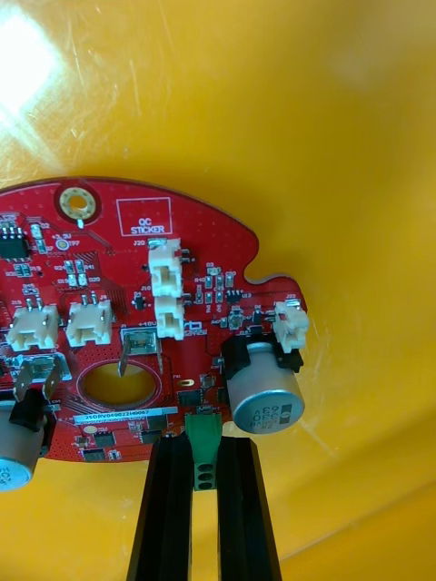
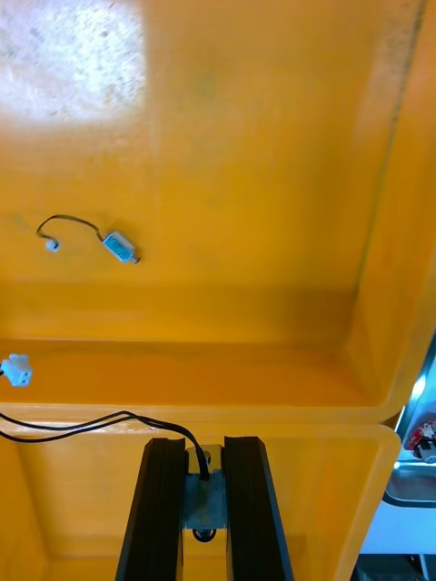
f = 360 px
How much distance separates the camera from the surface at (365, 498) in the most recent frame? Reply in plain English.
The surface at (365, 498) in the most recent frame has a depth from the camera of 279 millimetres.
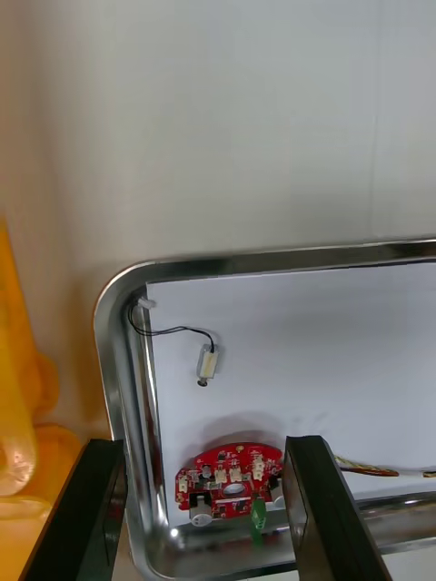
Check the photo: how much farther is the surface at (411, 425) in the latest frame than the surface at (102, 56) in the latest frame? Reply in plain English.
How much farther the surface at (411, 425) in the latest frame is than the surface at (102, 56) in the latest frame from the camera: 95 millimetres.
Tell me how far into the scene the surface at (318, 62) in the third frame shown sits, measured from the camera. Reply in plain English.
The distance between the camera and the surface at (318, 62) in the third frame shown comes out to 206 millimetres.
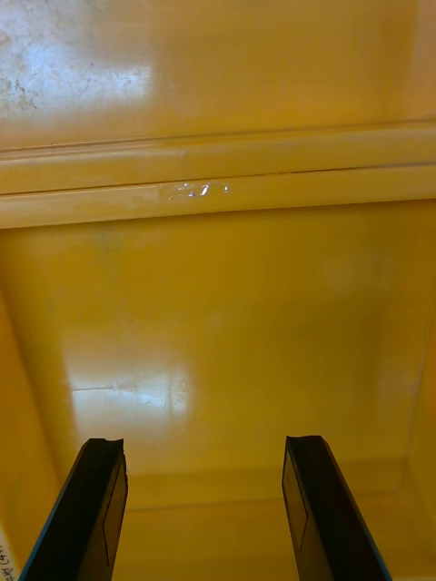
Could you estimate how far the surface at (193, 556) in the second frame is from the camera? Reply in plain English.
From the look of it, the surface at (193, 556) in the second frame is 419 millimetres from the camera.
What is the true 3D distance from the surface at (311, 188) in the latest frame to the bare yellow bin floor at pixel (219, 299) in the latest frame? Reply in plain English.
The segment joining the surface at (311, 188) in the latest frame and the bare yellow bin floor at pixel (219, 299) in the latest frame has a length of 110 millimetres.
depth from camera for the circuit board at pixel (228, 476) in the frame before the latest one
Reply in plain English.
From the lens, the circuit board at pixel (228, 476) in the frame before the latest one is about 264 millimetres away.
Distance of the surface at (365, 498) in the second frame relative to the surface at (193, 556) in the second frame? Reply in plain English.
The distance of the surface at (193, 556) in the second frame from the surface at (365, 498) in the second frame is about 252 millimetres.
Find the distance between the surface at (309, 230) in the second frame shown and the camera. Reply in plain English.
Seen from the camera, the surface at (309, 230) in the second frame shown lies at a depth of 254 millimetres.
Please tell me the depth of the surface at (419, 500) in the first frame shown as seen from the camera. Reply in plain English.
The estimated depth of the surface at (419, 500) in the first frame shown from the camera is 137 millimetres.
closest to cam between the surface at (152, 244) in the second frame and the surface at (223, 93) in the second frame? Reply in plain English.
Depth-wise, of the surface at (152, 244) in the second frame and the surface at (223, 93) in the second frame, the nearer is the surface at (223, 93) in the second frame.
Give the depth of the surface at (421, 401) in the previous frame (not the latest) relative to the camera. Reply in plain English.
The surface at (421, 401) in the previous frame (not the latest) sits 282 millimetres from the camera.
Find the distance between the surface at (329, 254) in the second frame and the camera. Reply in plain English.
From the lens, the surface at (329, 254) in the second frame is about 262 millimetres away.
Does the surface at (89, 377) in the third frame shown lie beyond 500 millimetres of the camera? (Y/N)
N.
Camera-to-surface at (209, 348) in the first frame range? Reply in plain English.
From where the picture was taken, the surface at (209, 348) in the first frame is about 88 millimetres away.
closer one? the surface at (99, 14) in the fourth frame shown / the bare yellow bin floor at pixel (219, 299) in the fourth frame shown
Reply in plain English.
When the surface at (99, 14) in the fourth frame shown and the bare yellow bin floor at pixel (219, 299) in the fourth frame shown are compared by distance to the camera, the closer is the surface at (99, 14) in the fourth frame shown.
